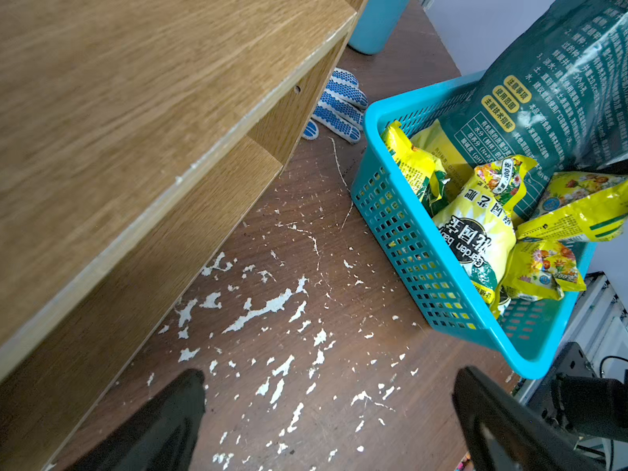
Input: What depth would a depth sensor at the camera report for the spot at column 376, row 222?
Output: approximately 29.8 cm
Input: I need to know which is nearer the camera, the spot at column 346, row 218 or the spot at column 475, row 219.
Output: the spot at column 475, row 219
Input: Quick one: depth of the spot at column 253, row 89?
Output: approximately 10.3 cm
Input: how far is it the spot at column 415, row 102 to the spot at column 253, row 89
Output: approximately 21.8 cm
